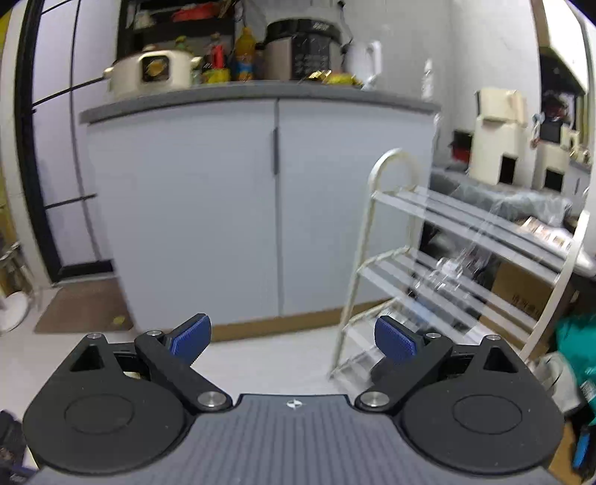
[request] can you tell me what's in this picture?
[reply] a black gripper with two arms points into a room with a curved counter holding appliances and bottles, a white metal rack on the right, and assorted clutter around it.
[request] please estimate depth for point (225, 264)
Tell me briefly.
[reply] Estimated at 76.5 cm.
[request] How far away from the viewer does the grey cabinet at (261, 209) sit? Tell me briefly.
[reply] Around 71.6 cm.
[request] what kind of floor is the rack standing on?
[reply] a smooth, pale floor
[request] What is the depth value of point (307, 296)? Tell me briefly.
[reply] Roughly 88.8 cm.
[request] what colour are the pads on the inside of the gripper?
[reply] the pads are dark blue.
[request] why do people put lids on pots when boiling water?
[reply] a lid traps heat so the water boils faster.
